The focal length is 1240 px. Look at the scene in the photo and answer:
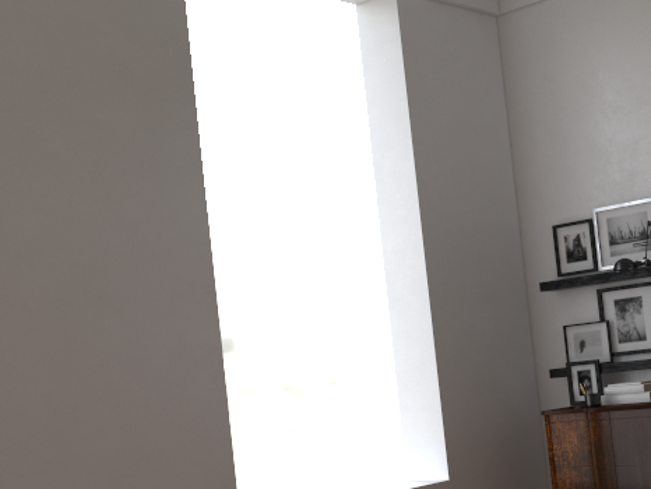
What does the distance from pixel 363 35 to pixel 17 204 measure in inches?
115

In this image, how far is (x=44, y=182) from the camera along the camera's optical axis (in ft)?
16.8

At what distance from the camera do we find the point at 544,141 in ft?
25.1

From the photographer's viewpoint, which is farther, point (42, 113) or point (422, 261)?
point (422, 261)

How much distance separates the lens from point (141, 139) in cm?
555

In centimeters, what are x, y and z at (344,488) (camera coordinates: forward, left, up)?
(2160, -33, -430)

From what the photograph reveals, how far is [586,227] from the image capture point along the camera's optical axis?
7.42 meters

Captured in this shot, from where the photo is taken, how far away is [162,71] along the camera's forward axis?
18.7 ft

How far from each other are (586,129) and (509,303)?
1.13m

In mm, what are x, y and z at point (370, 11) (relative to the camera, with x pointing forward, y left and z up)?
(7270, -260, 1328)

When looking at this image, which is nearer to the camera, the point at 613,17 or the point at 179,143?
the point at 179,143

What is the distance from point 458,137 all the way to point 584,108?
78 cm

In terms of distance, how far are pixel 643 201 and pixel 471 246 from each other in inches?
39.7

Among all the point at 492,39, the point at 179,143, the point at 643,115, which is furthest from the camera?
the point at 492,39

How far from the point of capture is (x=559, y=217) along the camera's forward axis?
758 centimetres

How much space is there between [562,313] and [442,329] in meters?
0.95

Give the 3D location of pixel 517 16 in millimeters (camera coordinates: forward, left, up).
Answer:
(7811, -1183, 1399)

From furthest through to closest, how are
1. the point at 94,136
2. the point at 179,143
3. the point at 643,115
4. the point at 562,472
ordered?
1. the point at 643,115
2. the point at 562,472
3. the point at 179,143
4. the point at 94,136

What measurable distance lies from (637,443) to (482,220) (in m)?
1.72

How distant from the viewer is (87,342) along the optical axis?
5143 millimetres

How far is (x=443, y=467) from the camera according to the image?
22.5 feet

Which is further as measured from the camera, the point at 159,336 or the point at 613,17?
the point at 613,17

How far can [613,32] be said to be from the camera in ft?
24.2
